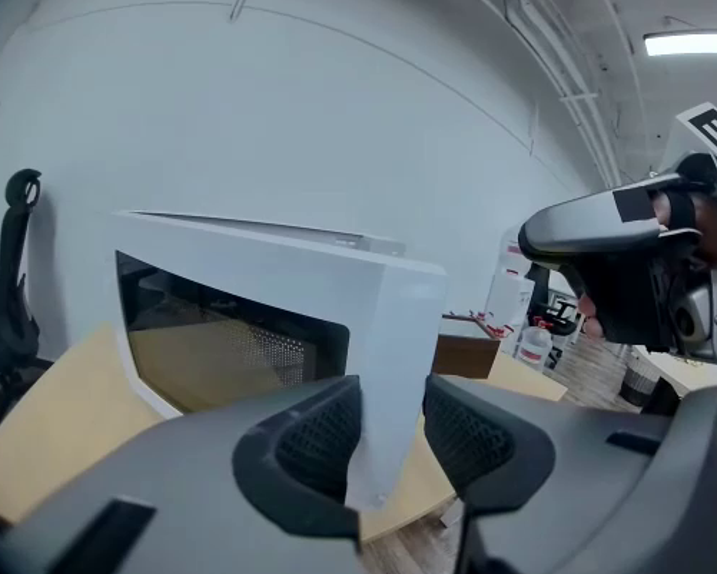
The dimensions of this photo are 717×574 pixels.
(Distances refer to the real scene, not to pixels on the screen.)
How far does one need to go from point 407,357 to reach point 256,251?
8.4 centimetres

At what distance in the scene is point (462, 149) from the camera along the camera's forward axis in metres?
1.34

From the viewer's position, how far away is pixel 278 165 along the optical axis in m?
0.99

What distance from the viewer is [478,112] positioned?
1288 mm

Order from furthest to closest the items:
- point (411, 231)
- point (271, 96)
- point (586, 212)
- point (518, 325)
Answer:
point (518, 325)
point (411, 231)
point (271, 96)
point (586, 212)

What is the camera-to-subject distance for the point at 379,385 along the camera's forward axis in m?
0.10

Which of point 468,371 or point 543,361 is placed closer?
point 468,371

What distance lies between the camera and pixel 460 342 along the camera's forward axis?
0.42 m

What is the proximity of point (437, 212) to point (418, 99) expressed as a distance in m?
0.81

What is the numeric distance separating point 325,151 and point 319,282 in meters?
1.20

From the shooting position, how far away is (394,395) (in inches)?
3.80

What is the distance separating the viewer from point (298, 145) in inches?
38.81

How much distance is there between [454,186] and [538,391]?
1.47 metres

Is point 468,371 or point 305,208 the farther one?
point 305,208

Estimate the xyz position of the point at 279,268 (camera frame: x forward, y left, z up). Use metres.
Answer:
(0.098, 0.036, 0.008)

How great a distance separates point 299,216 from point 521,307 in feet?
6.74

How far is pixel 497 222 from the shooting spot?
1.71 meters

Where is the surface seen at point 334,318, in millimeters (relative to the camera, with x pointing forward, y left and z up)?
(97, 11, -14)

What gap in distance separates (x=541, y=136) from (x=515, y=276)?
1.82 m

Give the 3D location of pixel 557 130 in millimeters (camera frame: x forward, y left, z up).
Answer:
(1753, -2631, 2111)

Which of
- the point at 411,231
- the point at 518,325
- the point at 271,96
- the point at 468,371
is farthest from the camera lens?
the point at 518,325

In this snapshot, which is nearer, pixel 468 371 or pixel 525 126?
pixel 468 371

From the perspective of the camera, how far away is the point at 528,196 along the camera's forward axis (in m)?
1.81
